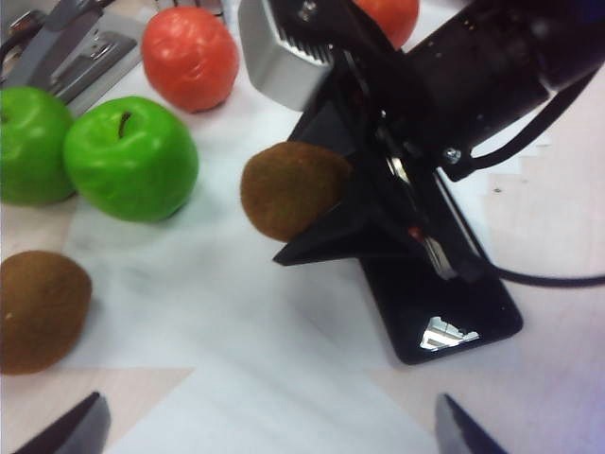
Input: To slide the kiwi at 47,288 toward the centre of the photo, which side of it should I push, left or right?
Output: Left.
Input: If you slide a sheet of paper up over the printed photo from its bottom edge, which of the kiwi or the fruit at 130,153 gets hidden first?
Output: The kiwi.
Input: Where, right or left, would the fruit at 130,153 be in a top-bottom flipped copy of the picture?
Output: Left.
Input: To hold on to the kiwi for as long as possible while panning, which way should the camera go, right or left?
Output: Left.
